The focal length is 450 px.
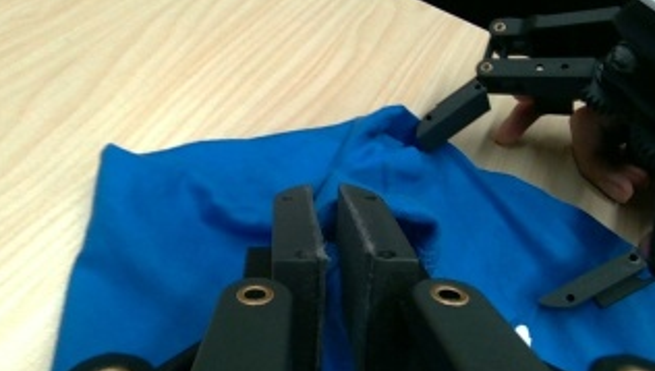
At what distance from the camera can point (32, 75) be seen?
0.217 m

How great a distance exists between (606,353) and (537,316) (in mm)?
29

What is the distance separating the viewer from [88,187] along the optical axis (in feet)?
0.611

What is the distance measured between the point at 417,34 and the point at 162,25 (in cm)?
17.3

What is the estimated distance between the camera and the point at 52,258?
164mm

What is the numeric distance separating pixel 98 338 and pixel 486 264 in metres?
0.161

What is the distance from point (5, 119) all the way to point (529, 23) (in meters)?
0.255

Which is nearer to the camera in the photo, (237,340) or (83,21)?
(237,340)

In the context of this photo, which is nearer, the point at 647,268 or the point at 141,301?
the point at 141,301

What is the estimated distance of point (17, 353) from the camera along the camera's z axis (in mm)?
141

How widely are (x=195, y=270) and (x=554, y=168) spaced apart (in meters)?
0.208

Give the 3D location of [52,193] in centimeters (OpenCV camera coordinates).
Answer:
(-11.7, 0.3, 18.0)

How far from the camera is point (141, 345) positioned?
14.5 centimetres

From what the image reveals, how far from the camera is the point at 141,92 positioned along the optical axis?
0.228m

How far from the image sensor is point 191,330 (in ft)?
0.509

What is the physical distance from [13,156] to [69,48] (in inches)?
3.13

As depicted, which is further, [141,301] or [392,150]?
[392,150]

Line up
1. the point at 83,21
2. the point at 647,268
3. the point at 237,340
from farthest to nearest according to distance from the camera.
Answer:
the point at 83,21
the point at 647,268
the point at 237,340

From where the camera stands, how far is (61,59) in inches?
9.03

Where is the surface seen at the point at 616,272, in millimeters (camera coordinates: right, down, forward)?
(110, 33, 182)

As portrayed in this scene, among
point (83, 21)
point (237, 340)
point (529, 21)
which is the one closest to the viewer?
point (237, 340)

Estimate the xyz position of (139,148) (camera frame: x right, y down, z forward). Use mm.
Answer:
(-89, -18, 206)

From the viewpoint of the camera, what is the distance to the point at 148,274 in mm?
161
